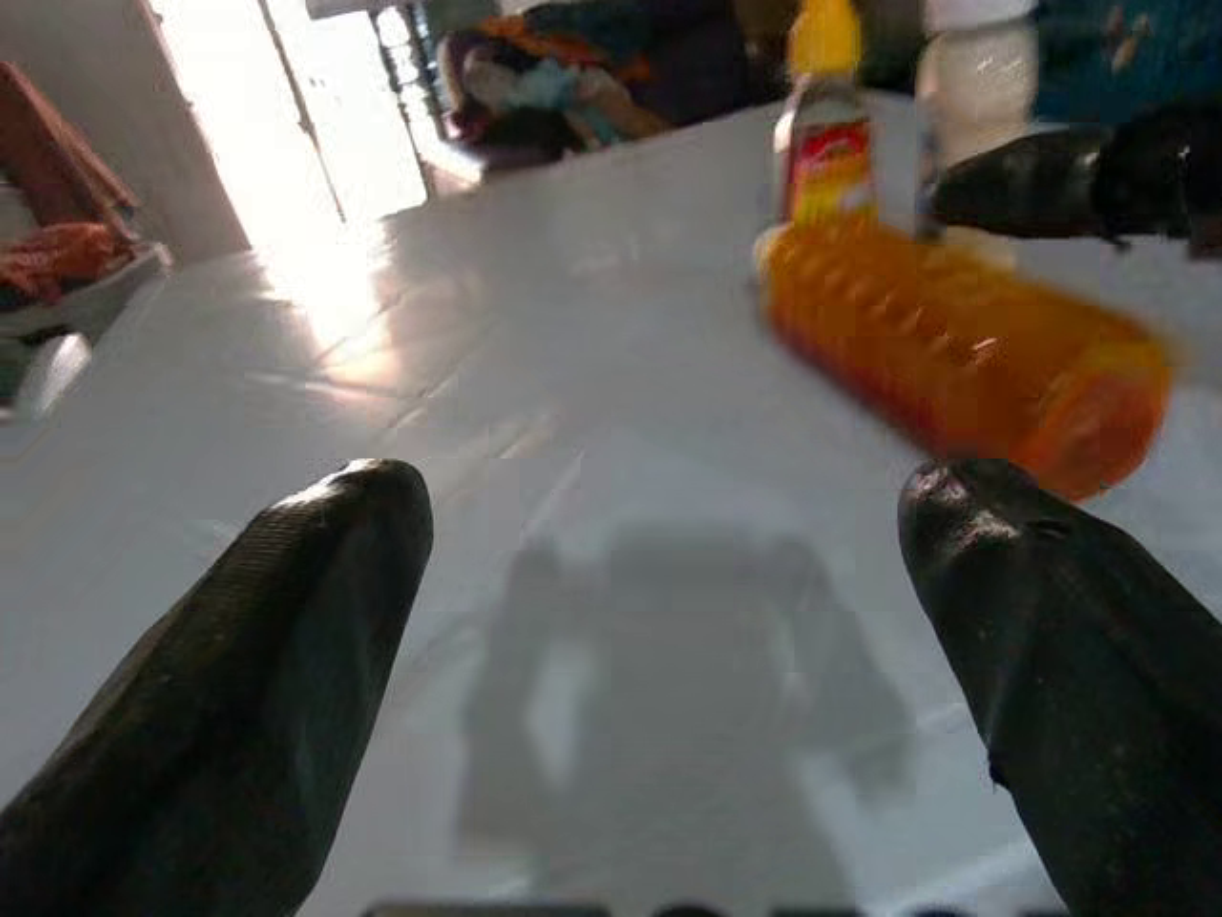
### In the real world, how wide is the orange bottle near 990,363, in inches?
2.7

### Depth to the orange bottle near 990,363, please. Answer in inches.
9.6

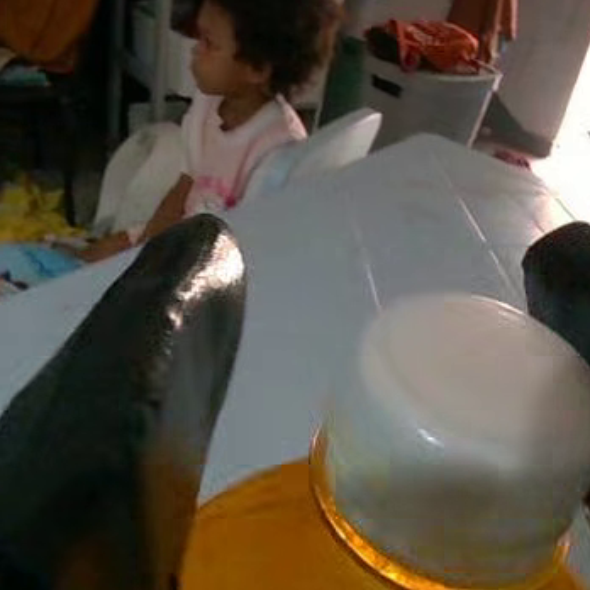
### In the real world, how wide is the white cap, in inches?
1.1

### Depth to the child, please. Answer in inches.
37.2

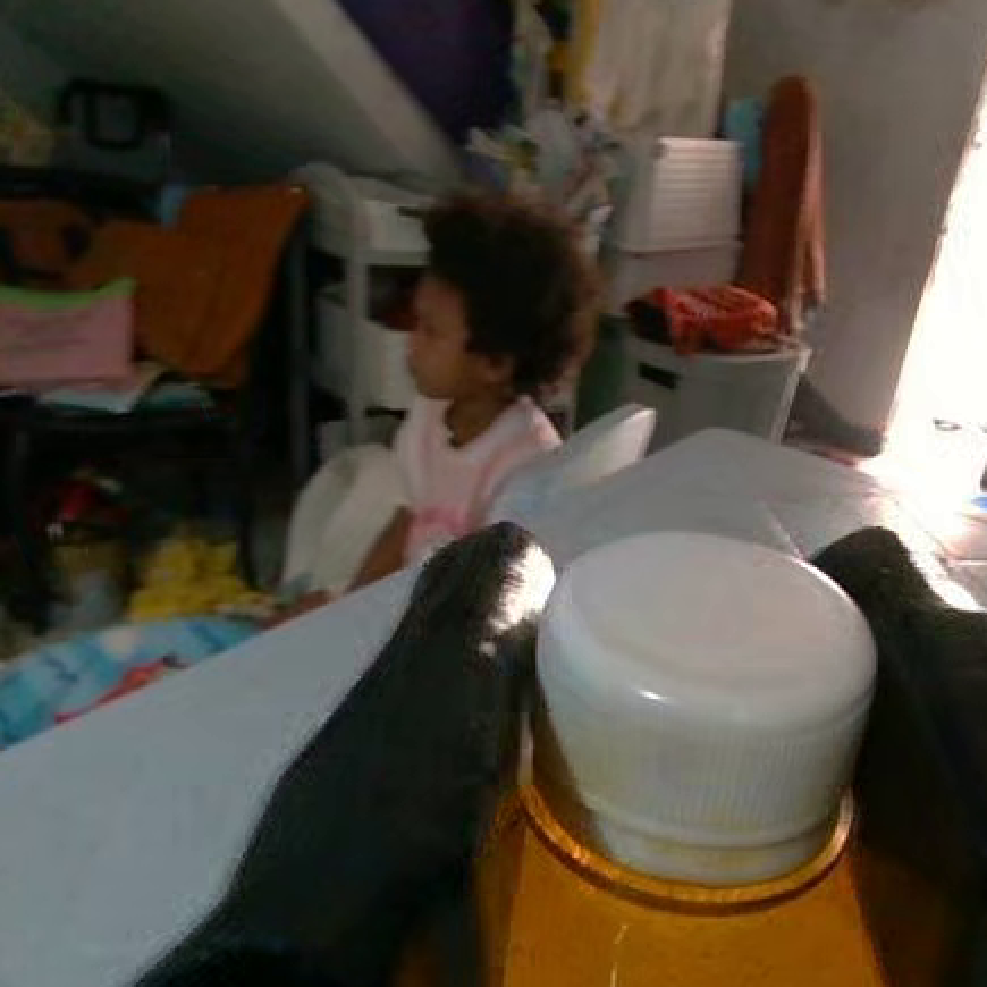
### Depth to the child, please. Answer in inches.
37.5

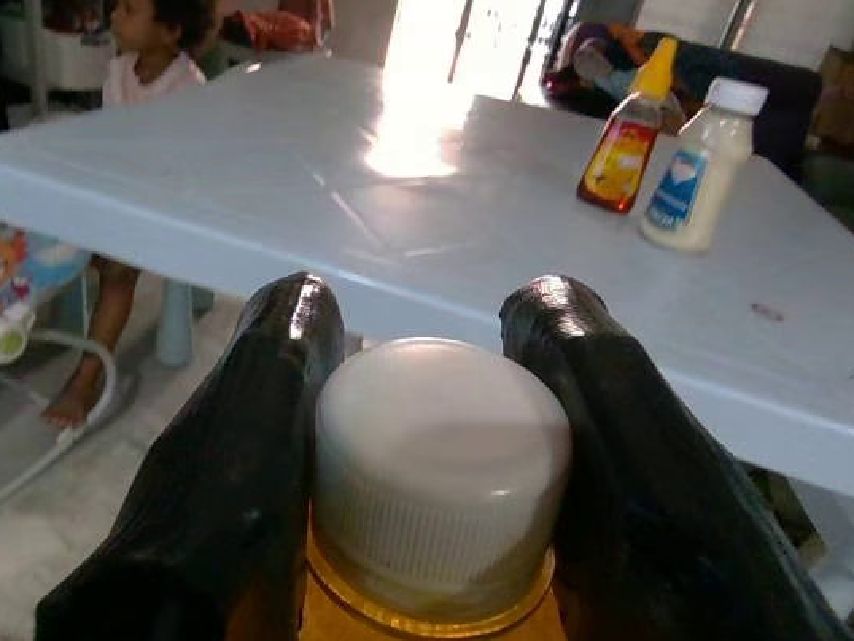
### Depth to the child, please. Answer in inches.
46.3

